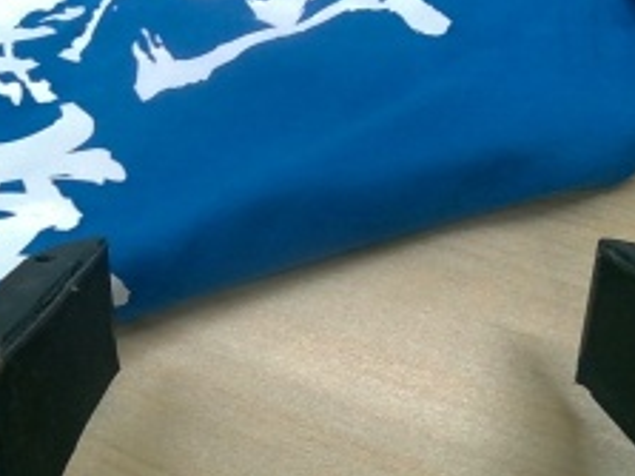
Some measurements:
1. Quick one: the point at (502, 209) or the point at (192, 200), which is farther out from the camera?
point at (502, 209)
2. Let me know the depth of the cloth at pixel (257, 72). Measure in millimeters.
126
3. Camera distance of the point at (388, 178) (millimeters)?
105
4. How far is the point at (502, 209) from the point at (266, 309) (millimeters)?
50
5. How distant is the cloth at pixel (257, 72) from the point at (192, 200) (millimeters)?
38
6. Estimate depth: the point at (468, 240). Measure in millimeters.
123
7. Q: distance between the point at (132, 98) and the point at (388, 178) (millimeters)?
54
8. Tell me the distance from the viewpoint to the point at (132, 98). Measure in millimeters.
121
